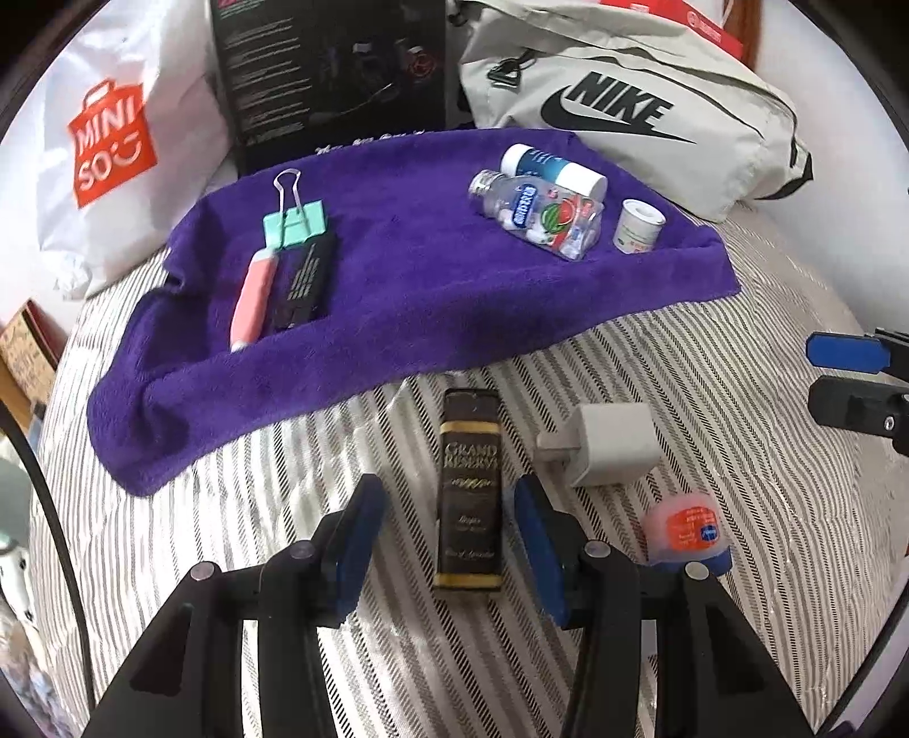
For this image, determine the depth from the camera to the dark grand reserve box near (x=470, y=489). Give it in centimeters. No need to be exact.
12

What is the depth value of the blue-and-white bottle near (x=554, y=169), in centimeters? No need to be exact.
20

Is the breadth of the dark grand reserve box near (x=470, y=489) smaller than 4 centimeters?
yep

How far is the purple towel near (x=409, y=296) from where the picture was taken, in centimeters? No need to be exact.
12

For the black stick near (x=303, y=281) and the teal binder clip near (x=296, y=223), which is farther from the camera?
teal binder clip

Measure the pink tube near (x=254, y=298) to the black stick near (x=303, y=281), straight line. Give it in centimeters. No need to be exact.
3

